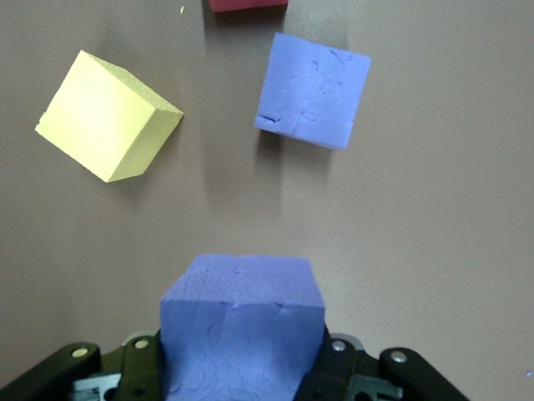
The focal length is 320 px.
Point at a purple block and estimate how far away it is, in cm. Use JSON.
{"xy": [244, 317], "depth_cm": 11.0}
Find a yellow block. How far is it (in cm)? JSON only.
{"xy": [104, 117], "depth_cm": 21.2}
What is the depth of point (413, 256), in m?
0.28
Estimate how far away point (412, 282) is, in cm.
28.6
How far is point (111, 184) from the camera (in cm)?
28.1
